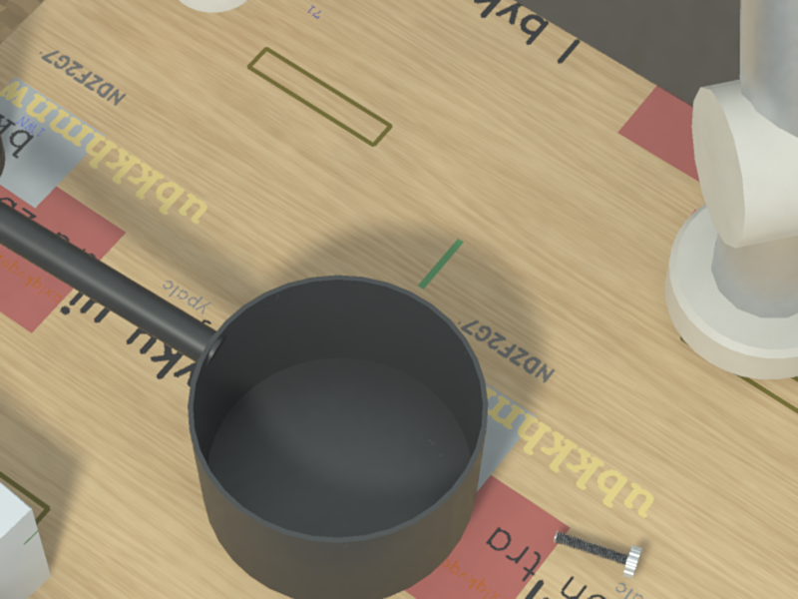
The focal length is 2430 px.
How far does the camera sit from the bolt located at (602,552)? (Unit: feet) No need to be exact. Don't use digits. Answer: Five feet.
distance camera the pot located at (313,421)
(Unit: feet) No need to be exact. Don't use digits. Answer: Five feet.
Guess how far the spot at (105,486) is from the lens. (Unit: feet) No need to be exact. Don't use digits. Answer: Five feet.
distance the pot located at (313,421) and the spot at (743,276)
(Unit: feet) No need to be exact. Don't use digits. Answer: One foot.
Please determine how far apart the spot at (192,348) and the bolt located at (602,552) are. (Unit: feet) No need to be exact. Don't use digits. Answer: One foot.
